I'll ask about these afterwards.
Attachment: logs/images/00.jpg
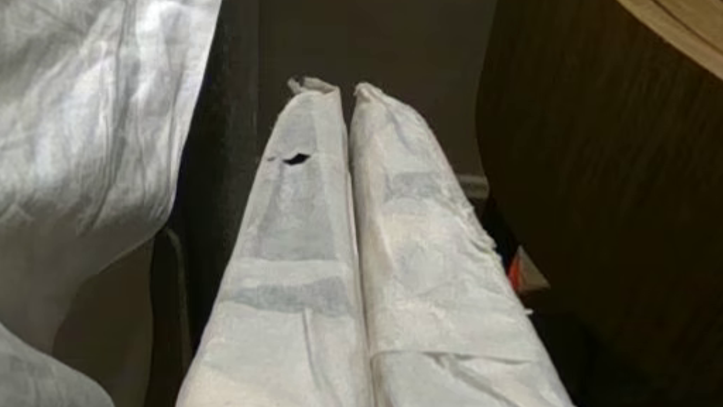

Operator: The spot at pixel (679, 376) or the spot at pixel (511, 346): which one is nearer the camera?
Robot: The spot at pixel (511, 346).
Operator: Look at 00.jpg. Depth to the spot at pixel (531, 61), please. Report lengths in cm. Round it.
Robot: ~42 centimetres.
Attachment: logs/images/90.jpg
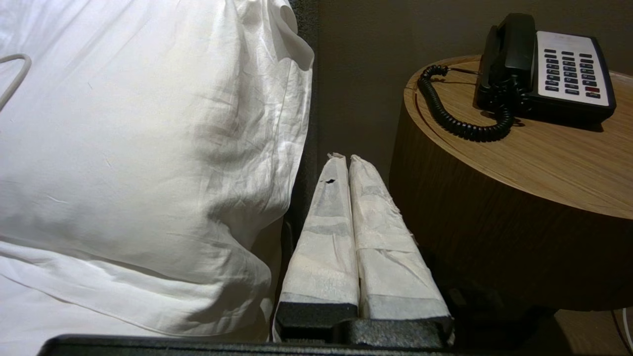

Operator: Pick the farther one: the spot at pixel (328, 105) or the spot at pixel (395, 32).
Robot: The spot at pixel (328, 105).
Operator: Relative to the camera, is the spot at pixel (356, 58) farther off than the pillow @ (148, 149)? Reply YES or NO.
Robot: YES.
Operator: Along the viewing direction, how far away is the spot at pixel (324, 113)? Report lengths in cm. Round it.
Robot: ~80 centimetres.
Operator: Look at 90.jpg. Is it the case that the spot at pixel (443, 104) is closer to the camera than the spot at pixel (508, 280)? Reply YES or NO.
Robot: NO.
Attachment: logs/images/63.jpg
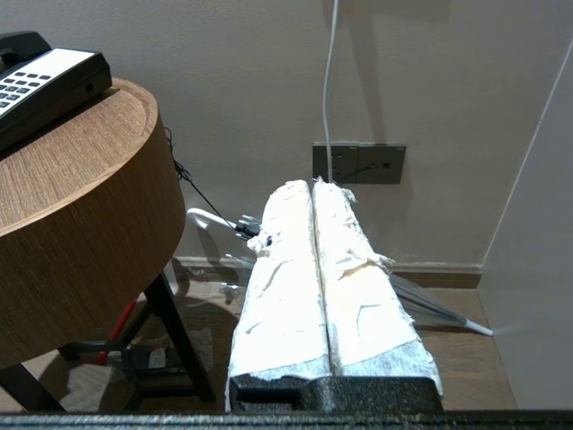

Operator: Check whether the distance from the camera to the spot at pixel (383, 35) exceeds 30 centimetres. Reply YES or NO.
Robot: YES.
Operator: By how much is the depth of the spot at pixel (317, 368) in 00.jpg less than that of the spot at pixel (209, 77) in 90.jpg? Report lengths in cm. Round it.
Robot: 23 centimetres.
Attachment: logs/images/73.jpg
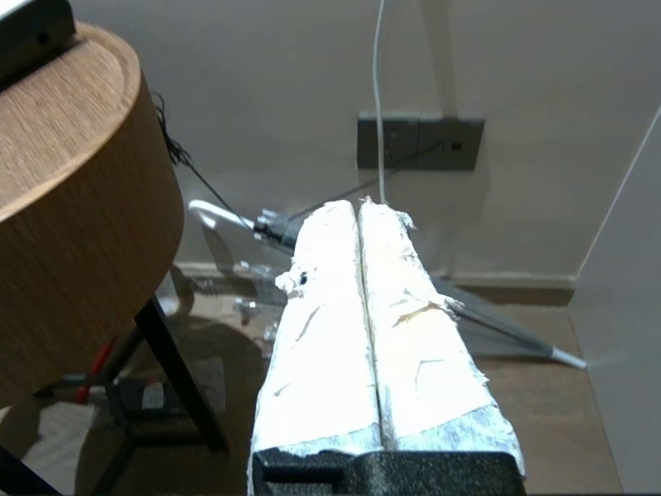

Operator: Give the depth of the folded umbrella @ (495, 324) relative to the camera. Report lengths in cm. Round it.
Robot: ~84 centimetres.
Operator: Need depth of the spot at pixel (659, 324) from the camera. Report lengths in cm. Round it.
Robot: ~65 centimetres.
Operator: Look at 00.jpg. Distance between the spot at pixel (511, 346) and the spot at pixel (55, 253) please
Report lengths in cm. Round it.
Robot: ~23 centimetres.
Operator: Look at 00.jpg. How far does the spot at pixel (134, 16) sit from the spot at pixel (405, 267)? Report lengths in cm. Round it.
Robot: ~28 centimetres.
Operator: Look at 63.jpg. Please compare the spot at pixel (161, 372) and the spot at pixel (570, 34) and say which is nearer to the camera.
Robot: The spot at pixel (570, 34).
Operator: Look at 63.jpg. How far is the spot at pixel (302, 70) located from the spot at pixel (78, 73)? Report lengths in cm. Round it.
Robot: ~34 centimetres.
